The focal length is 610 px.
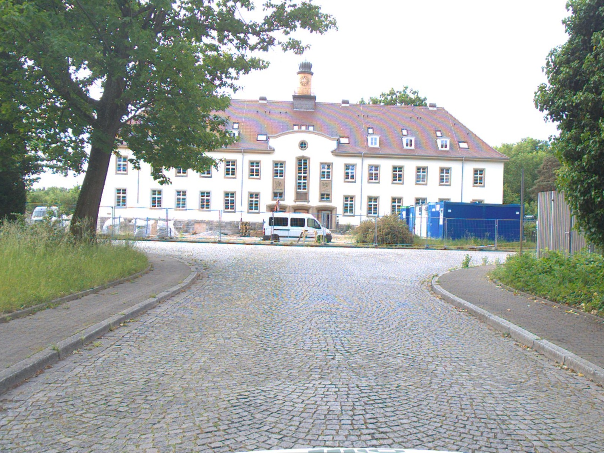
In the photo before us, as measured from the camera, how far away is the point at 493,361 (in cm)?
716

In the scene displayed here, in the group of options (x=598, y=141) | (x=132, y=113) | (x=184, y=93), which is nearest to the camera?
(x=598, y=141)

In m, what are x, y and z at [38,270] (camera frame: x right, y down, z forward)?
(-4.63, 0.73, 10.91)

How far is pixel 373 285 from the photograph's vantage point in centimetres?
1531

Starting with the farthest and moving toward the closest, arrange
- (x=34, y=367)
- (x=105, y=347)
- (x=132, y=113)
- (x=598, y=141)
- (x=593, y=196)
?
1. (x=132, y=113)
2. (x=593, y=196)
3. (x=598, y=141)
4. (x=105, y=347)
5. (x=34, y=367)

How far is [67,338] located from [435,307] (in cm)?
691

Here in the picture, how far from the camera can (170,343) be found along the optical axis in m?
7.85

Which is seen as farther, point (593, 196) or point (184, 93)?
point (184, 93)

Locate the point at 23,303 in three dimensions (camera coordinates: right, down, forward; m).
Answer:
(-4.20, 1.11, 9.36)

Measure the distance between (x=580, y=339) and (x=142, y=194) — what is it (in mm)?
70757

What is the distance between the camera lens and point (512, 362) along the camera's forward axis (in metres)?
7.22

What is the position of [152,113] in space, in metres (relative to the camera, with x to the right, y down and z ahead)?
(-4.79, -3.46, 19.77)

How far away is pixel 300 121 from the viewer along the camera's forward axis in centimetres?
7968

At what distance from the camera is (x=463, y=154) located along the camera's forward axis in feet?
245

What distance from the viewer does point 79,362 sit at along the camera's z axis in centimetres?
684

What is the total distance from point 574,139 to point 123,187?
69727 mm

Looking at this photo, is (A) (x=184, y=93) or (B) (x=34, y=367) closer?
(B) (x=34, y=367)

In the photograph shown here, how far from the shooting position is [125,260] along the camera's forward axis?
16.7 metres

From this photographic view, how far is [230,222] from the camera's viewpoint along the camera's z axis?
75261 millimetres

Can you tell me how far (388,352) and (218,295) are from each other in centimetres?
623

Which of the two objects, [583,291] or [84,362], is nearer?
[84,362]

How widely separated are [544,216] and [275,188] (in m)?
55.0

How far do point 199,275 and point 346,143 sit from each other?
60.1 m
